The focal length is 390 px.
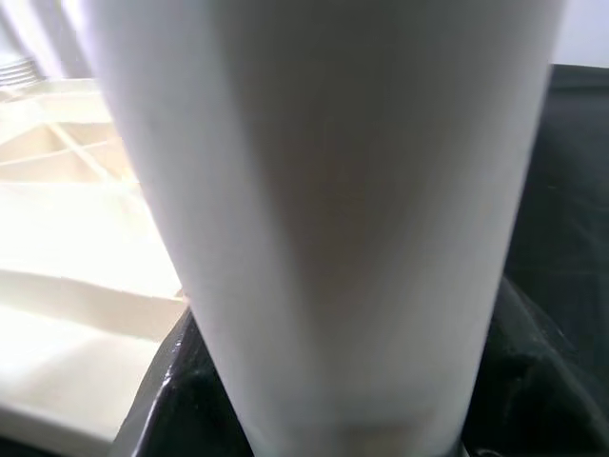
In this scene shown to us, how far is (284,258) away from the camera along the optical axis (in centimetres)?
5.2

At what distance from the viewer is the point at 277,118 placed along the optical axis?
0.145ft

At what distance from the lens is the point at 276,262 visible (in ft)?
0.172

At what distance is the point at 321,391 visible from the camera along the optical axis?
54 mm

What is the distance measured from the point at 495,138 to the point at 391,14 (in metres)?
0.021

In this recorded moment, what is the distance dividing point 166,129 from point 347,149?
0.023m

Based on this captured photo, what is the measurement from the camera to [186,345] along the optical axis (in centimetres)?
6.1

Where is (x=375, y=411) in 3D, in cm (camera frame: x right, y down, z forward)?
(1.0, 2.7, 5.5)

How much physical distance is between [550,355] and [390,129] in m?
0.041

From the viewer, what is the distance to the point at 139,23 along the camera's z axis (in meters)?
0.042

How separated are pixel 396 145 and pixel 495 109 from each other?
14mm

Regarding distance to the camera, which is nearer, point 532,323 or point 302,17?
point 302,17

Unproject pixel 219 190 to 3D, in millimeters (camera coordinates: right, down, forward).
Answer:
(-11, -4, 50)

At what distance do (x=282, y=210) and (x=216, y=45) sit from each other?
2.0cm

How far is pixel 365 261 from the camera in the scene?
5.2cm

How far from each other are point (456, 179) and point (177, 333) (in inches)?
1.96

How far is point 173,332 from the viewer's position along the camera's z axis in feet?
0.218

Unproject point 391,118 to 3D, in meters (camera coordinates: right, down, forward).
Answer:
(0.010, -0.012, 0.044)

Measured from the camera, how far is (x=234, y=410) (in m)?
0.061
